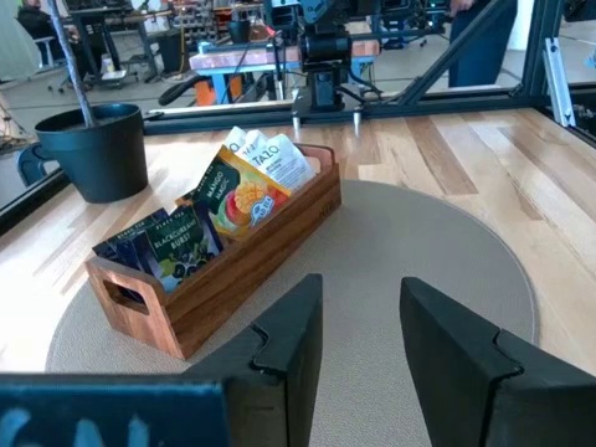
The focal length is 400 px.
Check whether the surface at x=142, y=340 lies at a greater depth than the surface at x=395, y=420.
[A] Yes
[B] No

[A] Yes

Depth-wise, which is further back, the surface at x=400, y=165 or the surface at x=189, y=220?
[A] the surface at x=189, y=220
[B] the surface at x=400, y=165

[B] the surface at x=400, y=165

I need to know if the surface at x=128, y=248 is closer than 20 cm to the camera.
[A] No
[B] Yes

[A] No

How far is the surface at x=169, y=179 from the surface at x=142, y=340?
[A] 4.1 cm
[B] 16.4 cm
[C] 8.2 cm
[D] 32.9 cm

[D] 32.9 cm

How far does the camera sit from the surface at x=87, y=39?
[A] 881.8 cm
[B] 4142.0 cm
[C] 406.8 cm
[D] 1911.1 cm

[C] 406.8 cm

